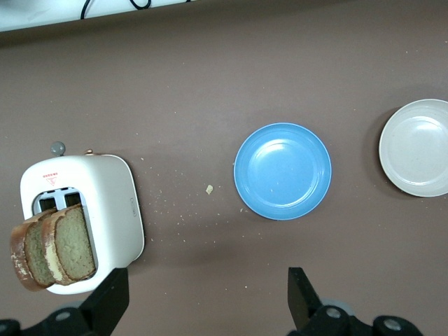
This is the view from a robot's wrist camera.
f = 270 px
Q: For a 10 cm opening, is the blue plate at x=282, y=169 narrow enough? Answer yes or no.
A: no
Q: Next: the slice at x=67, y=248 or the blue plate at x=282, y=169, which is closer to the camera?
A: That would be the slice.
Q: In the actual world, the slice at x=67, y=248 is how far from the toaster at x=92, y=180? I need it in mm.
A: About 108 mm.
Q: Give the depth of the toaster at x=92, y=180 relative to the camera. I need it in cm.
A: Maybe 42.9 cm.
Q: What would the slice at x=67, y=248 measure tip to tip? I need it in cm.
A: 10.4 cm or so.
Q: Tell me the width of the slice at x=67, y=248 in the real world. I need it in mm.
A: Probably around 70 mm.
